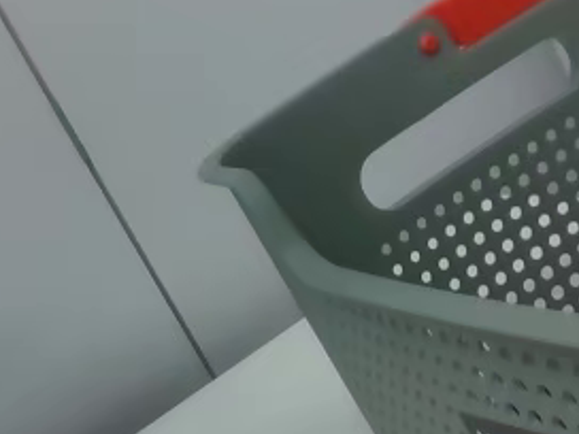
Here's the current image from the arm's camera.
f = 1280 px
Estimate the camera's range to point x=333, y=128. About 53.3 centimeters
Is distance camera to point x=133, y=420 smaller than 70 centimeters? No
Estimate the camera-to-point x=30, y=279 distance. About 86.4 centimeters
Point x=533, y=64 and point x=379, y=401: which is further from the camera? Point x=533, y=64
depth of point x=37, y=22 About 85.0 centimeters
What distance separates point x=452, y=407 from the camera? About 39.7 centimeters
